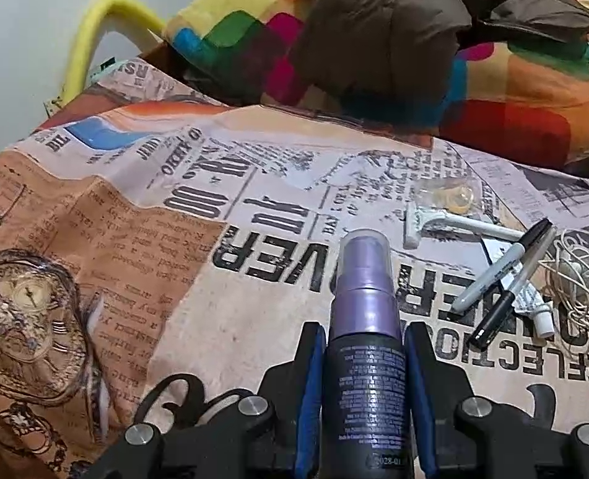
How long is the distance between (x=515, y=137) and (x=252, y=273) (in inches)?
14.42

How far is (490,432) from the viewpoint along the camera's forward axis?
6.2 centimetres

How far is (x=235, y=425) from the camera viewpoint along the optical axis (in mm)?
75

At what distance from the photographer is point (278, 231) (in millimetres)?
303

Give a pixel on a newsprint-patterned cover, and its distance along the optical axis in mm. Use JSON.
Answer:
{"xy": [130, 237], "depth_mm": 306}

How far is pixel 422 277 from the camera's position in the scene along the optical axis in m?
0.264

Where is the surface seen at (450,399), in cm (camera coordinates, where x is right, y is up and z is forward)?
(3.5, -3.8, 7.7)

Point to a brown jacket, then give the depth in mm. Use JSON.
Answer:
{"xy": [403, 7], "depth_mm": 319}

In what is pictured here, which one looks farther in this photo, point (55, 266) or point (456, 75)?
point (456, 75)

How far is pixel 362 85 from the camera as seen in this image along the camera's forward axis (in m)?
0.400

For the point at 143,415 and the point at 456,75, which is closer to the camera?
the point at 143,415

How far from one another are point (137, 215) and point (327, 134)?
211mm

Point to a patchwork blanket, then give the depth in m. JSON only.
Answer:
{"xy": [502, 106], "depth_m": 0.407}

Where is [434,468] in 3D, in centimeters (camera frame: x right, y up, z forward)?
(2.5, -4.5, 6.0)

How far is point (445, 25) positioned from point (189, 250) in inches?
12.48

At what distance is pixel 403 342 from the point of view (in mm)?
109

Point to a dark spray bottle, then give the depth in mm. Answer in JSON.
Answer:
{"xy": [366, 398], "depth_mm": 92}

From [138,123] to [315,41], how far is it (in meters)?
0.229

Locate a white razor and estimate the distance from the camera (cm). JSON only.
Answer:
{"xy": [477, 226], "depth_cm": 28.0}

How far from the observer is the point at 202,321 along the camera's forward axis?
250mm

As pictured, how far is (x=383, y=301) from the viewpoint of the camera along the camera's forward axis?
11.5 centimetres

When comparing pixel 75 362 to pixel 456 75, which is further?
pixel 456 75
